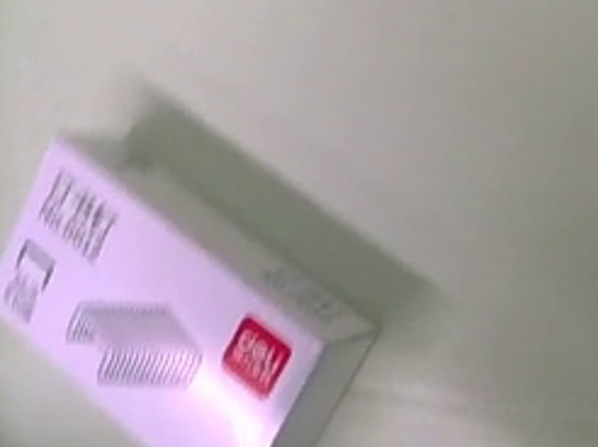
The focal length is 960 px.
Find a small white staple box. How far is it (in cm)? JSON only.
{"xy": [200, 341], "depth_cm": 12.9}
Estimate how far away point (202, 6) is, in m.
0.15
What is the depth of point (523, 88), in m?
0.13
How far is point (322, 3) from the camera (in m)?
0.14
